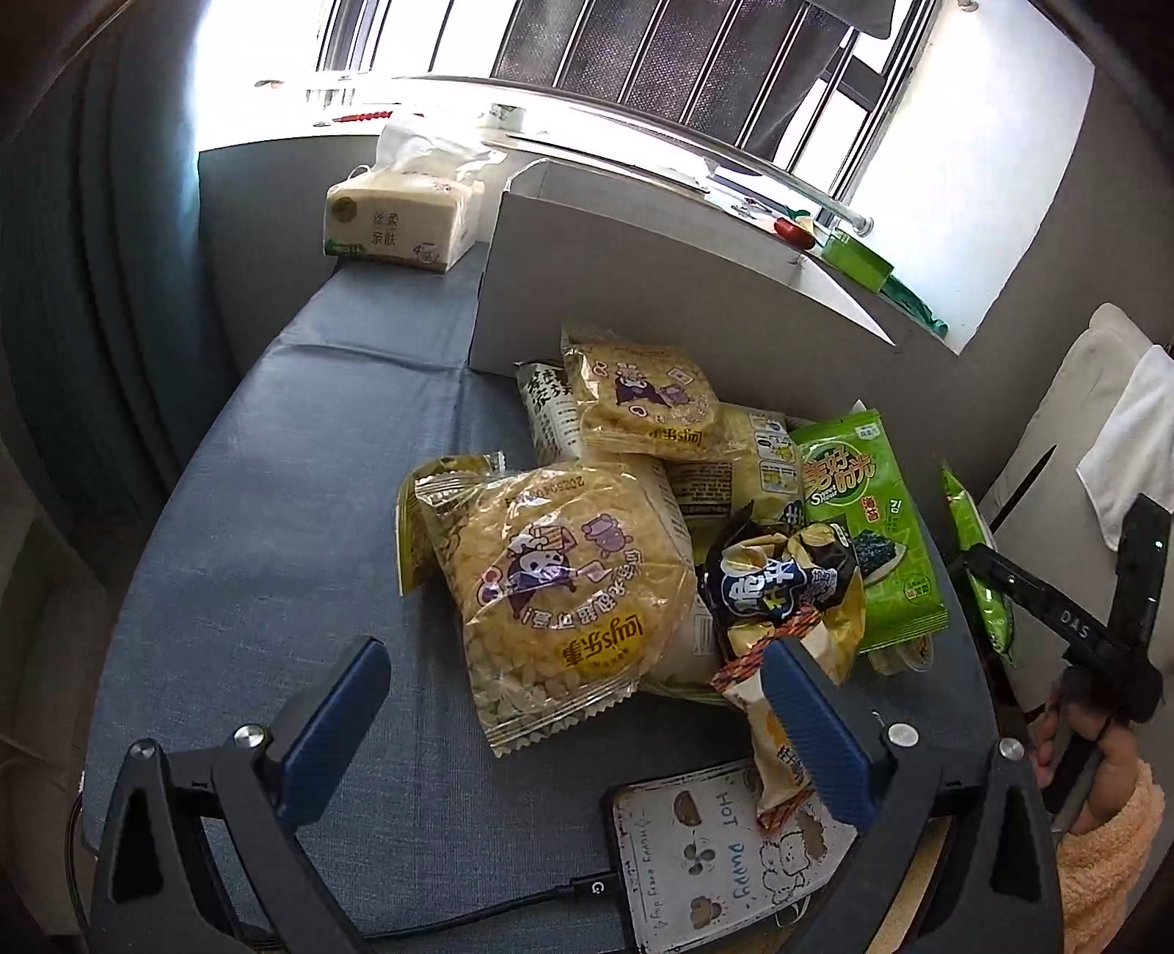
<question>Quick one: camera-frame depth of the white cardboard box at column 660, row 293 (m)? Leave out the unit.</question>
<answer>0.233</answer>
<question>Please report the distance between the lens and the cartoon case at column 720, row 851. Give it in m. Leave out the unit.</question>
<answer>0.128</answer>
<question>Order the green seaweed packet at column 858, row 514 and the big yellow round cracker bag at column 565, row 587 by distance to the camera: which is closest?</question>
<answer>big yellow round cracker bag</answer>
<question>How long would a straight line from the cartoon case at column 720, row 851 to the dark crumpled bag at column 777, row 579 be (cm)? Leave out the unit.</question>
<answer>11.4</answer>
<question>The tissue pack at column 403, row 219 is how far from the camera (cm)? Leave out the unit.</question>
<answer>31.4</answer>
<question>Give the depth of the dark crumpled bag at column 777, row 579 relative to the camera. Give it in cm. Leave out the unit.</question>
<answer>17.4</answer>
